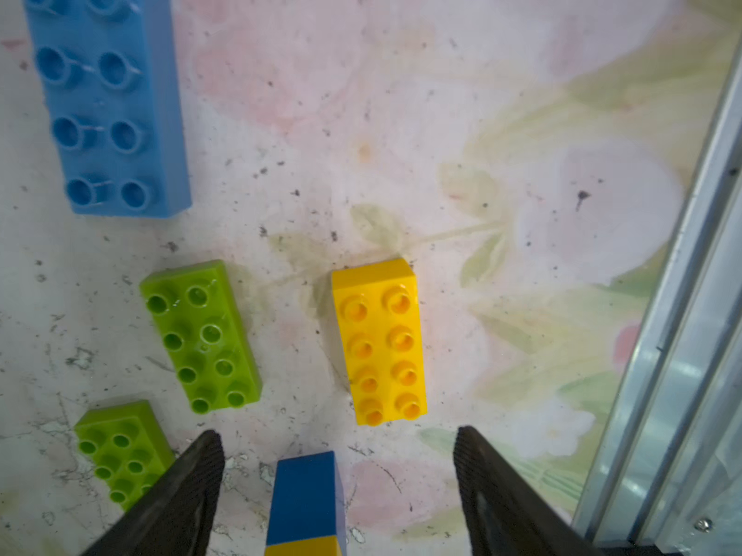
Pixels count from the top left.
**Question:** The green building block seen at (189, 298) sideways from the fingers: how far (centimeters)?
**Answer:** Left: 5.8 centimeters.

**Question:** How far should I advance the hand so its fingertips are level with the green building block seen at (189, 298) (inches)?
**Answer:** 1.6 inches.

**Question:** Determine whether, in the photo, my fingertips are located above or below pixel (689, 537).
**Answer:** Above.

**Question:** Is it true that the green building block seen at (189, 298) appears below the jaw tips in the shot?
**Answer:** No.

